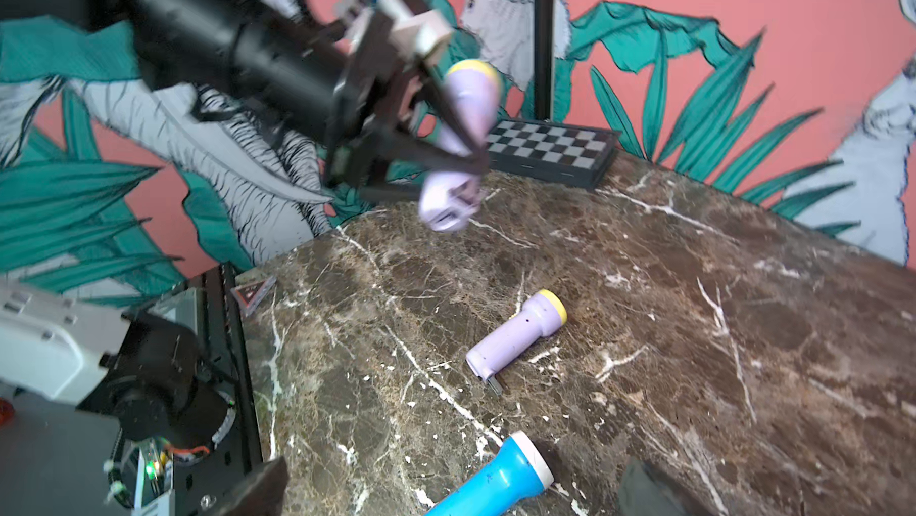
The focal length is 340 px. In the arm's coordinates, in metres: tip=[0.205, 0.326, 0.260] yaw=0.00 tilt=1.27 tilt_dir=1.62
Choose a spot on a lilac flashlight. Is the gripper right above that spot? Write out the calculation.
Lilac flashlight: at (467, 96)
Where the gripper would land: below the image
Gap right in the image ≈ 0.011 m
Gap up in the image ≈ 0.232 m
Image right, in the arm's axes = (cos(yaw), sin(yaw)) = (cos(0.00), sin(0.00)) = (1.000, 0.000)
Image up, in the arm's axes = (-sin(yaw), cos(yaw)) = (0.000, 1.000)
Move = gap right · image right + gap up · image up = 0.011 · (1.000, 0.000) + 0.232 · (0.000, 1.000) = (0.011, 0.232) m
Target = tip + move = (0.205, 0.326) + (0.011, 0.232) = (0.216, 0.558) m
Length of the move = √(0.011² + 0.232²) = 0.232 m
Lined up (within 0.02 m)? 0.232 ≥ 0.02, so no
